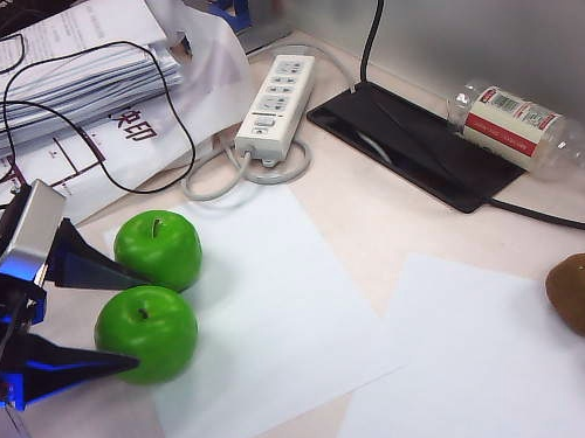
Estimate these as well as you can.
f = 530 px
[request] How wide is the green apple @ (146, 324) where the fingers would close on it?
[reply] 66 millimetres
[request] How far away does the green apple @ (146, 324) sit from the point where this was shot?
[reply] 420 millimetres
